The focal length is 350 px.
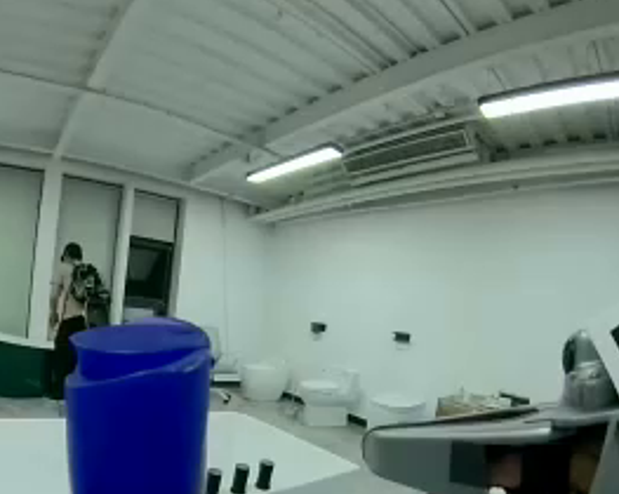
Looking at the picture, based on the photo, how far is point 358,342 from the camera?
168.88 inches

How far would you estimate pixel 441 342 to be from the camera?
12.112 feet

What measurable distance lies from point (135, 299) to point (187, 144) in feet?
6.707

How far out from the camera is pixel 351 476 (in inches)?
47.79

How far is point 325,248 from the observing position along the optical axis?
4.920m

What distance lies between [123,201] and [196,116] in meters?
1.578

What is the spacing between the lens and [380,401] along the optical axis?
127.05 inches

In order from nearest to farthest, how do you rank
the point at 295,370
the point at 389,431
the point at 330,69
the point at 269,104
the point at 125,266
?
the point at 389,431 → the point at 330,69 → the point at 269,104 → the point at 125,266 → the point at 295,370

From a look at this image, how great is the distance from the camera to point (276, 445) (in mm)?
1425

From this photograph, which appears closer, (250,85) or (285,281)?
(250,85)

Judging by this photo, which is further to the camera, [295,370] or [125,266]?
[295,370]

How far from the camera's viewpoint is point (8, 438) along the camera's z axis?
0.733 metres

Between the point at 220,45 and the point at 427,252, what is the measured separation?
275.1 cm

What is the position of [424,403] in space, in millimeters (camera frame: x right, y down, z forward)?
(1167, 1382, 3379)

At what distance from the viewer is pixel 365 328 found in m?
4.285

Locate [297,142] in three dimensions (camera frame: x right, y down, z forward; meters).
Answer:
(-0.083, -1.074, 3.887)

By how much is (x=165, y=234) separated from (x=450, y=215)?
3.353 metres

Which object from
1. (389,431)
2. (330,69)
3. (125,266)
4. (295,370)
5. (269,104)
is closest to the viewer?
(389,431)

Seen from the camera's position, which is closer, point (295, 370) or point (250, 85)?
point (250, 85)

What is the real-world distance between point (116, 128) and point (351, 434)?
4.046m

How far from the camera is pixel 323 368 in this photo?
4.500 meters

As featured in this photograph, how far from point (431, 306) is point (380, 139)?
5.456 feet

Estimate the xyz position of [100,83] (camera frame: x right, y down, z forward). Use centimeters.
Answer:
(-139.8, -131.4, 231.7)
